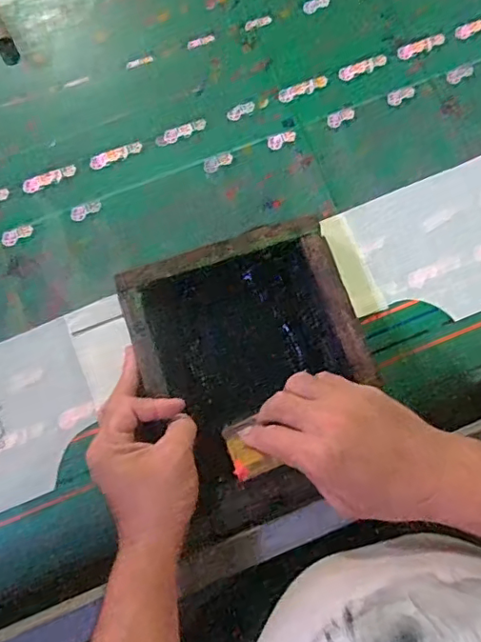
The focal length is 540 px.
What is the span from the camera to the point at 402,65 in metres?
0.614

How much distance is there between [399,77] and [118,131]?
1.081 feet

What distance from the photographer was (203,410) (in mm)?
503

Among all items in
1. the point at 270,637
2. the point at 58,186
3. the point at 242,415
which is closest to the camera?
the point at 270,637

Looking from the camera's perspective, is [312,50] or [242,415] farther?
[312,50]

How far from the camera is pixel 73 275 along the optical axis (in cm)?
56.4

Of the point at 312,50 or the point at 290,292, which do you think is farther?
the point at 312,50

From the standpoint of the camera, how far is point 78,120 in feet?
1.997

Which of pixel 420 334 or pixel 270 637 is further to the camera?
pixel 420 334

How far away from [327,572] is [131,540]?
14.9 cm

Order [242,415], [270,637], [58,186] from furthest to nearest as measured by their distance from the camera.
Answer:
[58,186] > [242,415] > [270,637]

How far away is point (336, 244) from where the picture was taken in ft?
1.874

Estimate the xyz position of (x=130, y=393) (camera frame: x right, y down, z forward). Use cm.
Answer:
(-9.9, 6.5, 48.6)

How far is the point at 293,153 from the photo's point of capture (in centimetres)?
59.4

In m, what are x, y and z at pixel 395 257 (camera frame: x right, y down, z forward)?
(0.165, -0.068, 0.570)

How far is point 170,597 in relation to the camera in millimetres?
416

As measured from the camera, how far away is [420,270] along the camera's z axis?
569 millimetres

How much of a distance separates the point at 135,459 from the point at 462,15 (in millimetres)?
622

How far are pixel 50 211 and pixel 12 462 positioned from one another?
0.259m

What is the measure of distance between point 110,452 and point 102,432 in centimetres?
2.0

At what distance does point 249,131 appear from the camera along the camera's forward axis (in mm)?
598

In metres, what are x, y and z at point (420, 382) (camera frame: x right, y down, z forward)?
(0.185, 0.063, 0.559)

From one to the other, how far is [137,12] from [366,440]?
1.849 ft
